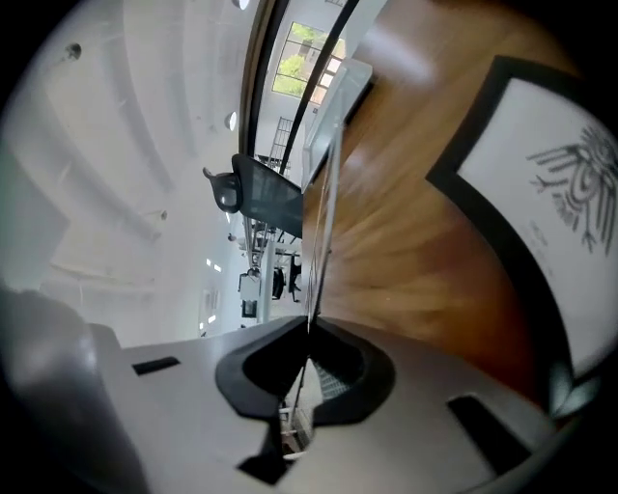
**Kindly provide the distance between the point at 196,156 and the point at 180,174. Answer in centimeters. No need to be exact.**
88

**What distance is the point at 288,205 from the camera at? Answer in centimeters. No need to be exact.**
67

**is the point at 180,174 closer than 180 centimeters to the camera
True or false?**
False.

